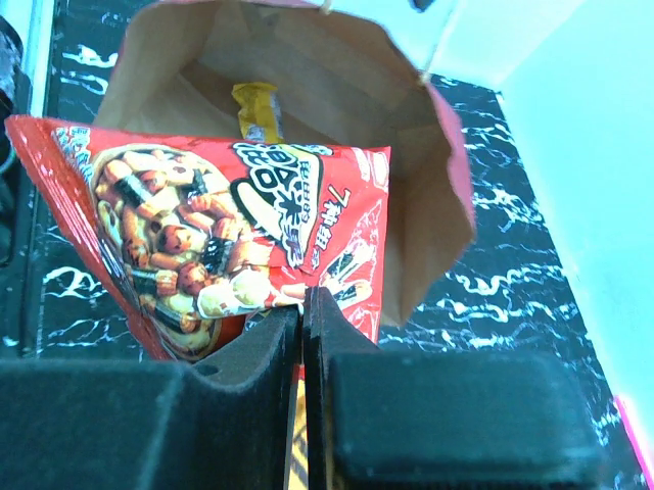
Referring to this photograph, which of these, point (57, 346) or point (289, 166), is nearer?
point (289, 166)

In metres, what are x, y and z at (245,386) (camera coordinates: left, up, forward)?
(0.011, -0.018, 0.052)

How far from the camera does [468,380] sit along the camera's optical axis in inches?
1.29

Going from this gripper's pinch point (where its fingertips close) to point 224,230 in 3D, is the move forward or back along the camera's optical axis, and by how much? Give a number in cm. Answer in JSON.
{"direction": "back", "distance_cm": 3.2}

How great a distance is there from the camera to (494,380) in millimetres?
33

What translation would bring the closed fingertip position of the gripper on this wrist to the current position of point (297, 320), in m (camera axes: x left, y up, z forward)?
(0.001, -0.004, -0.033)

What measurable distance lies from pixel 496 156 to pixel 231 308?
683 millimetres

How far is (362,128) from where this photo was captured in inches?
19.79

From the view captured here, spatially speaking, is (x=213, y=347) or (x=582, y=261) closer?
(x=213, y=347)

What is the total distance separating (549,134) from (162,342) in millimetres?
765

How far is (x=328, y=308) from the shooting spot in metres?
0.115

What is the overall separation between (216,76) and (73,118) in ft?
0.519

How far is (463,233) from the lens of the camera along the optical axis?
30.1 centimetres

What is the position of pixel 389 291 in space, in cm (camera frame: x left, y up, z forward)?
(-6.3, -4.3, 40.9)

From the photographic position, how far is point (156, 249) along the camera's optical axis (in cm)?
11.3

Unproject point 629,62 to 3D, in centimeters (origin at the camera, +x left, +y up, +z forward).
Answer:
(-45.3, 27.9, 59.6)

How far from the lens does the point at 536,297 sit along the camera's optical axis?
593mm

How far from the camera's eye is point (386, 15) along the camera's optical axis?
0.618m

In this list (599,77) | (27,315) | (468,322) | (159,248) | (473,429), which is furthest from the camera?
(599,77)

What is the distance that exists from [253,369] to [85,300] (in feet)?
1.074

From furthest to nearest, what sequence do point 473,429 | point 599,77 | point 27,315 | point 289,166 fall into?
point 599,77
point 27,315
point 289,166
point 473,429

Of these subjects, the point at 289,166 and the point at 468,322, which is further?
the point at 468,322

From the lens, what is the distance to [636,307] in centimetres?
58.1

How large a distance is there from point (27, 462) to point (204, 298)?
0.279 feet

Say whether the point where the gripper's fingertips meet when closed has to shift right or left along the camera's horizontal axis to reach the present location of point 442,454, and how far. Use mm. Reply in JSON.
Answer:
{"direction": "right", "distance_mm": 17}

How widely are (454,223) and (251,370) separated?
0.275 m

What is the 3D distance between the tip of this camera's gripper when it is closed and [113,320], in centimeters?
26.3
